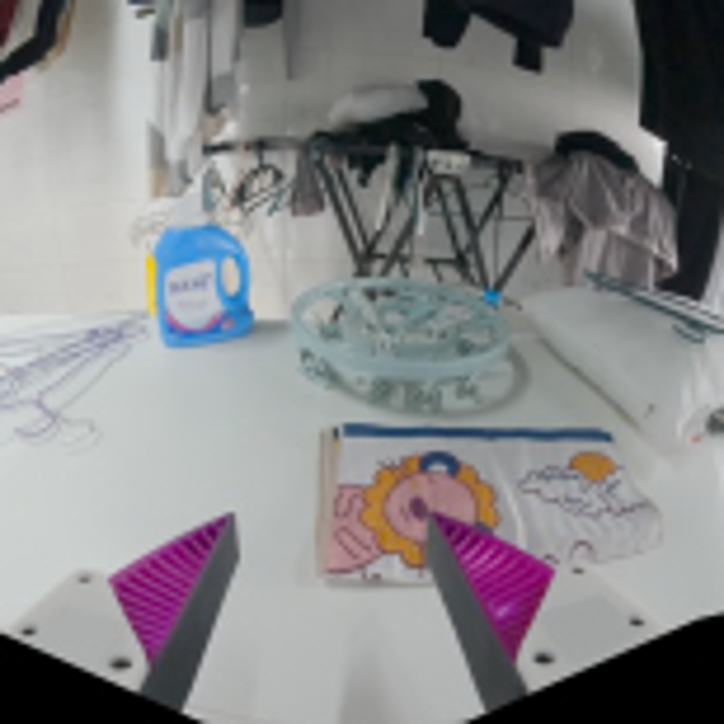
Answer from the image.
Prompt: is the spot at <387, 500> further away than 19 cm from cam
A. No
B. Yes
Response: B

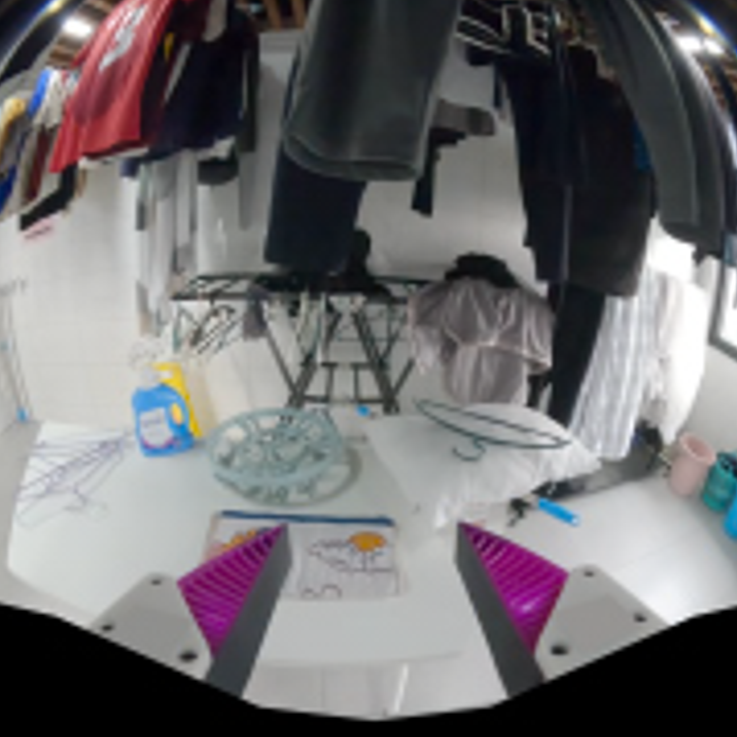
Prompt: is the spot at <623, 347> further away than 200 cm from cam
A. Yes
B. No
Response: B

